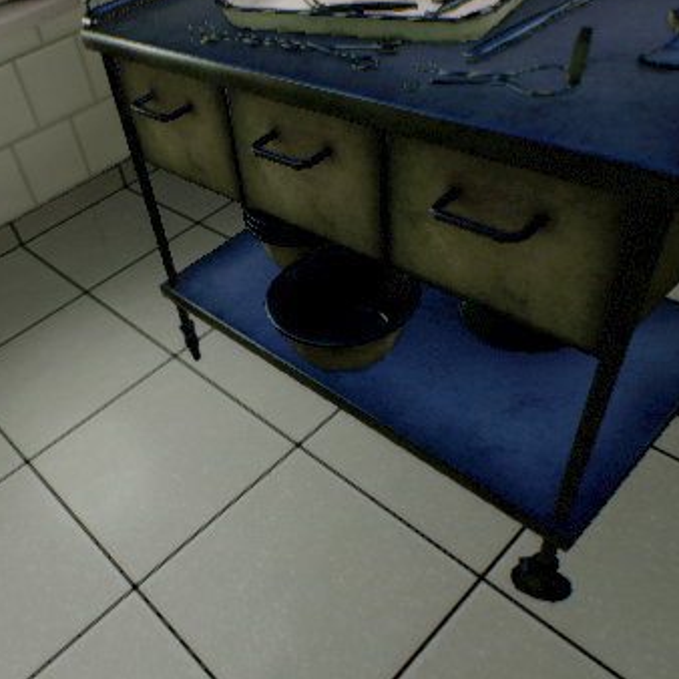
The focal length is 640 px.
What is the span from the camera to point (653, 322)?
1.43 m

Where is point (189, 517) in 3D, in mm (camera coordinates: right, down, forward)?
(-351, 410, 1425)

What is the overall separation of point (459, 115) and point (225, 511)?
39.5 inches

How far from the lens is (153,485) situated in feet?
4.89

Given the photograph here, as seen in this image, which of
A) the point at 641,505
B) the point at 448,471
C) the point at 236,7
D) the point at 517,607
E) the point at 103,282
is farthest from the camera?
the point at 103,282

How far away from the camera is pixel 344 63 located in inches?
36.9

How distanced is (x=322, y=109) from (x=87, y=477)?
3.56ft

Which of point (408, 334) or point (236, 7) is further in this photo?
point (408, 334)

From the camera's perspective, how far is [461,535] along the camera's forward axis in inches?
54.4

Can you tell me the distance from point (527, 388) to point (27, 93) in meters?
1.92

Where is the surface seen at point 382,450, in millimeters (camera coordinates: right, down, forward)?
(88, 266, 1547)

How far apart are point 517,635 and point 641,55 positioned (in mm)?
961

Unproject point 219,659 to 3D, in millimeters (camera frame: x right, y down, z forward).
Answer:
(-235, 618, 1192)

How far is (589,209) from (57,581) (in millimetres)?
1240

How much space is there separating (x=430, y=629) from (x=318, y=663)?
0.73 ft

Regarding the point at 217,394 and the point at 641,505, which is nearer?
the point at 641,505

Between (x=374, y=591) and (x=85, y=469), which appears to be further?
(x=85, y=469)

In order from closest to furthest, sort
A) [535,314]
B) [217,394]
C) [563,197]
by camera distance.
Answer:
[563,197] → [535,314] → [217,394]

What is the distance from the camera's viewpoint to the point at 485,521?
1.40 meters

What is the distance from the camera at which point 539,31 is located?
3.11 feet

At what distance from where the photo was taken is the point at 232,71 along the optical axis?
0.98 meters

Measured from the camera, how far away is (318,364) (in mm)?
1347

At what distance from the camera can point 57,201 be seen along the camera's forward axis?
2360 millimetres
